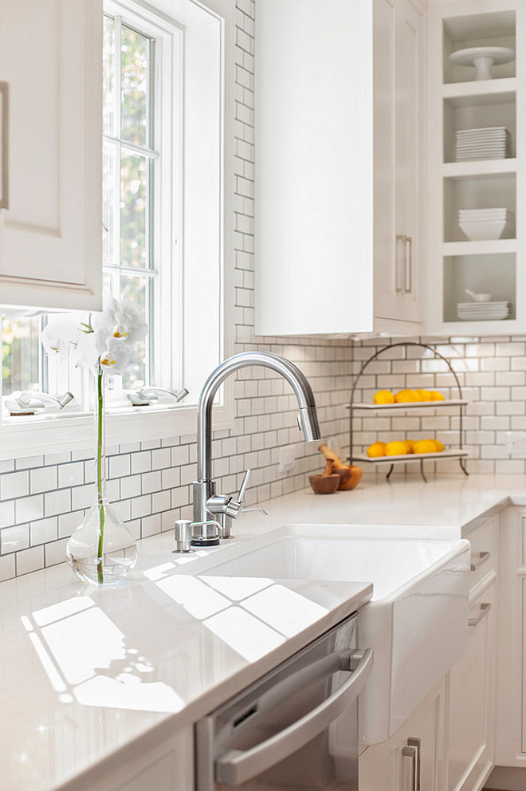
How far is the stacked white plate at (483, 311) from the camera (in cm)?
353.3
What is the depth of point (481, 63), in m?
3.52
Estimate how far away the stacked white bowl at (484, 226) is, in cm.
348.8
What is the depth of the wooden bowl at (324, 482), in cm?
317.4
